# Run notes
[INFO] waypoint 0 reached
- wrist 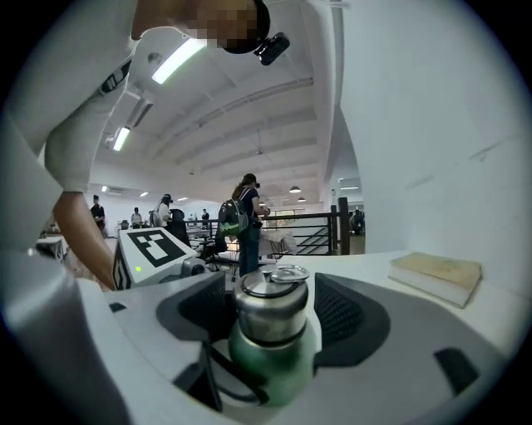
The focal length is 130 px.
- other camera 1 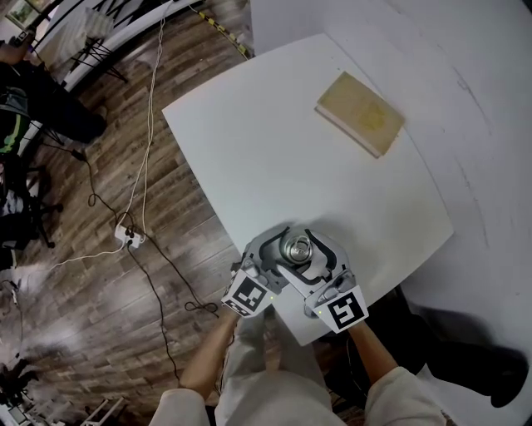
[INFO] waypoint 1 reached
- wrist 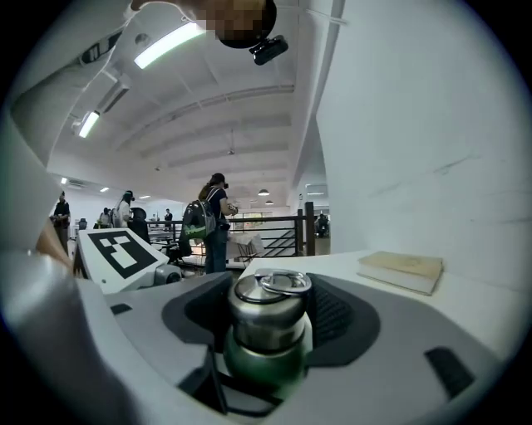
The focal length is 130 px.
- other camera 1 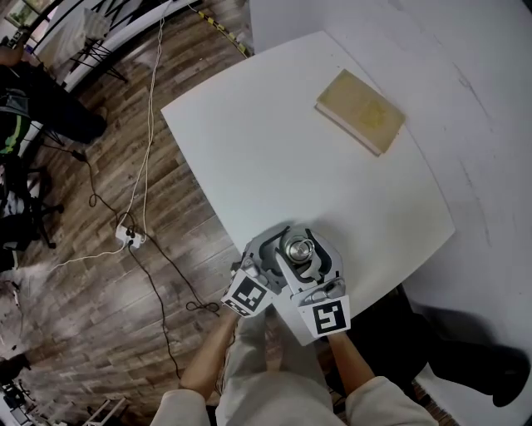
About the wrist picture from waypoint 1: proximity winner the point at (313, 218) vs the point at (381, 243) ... the point at (381, 243)
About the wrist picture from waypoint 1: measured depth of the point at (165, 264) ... 0.11 m
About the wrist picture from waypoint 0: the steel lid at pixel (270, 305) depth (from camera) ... 0.06 m
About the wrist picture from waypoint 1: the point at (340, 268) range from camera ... 0.39 m
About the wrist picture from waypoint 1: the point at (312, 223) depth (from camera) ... 2.35 m
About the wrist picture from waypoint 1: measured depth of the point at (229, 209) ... 1.55 m
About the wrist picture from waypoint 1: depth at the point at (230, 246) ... 2.01 m
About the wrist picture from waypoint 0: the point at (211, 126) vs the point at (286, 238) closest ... the point at (286, 238)
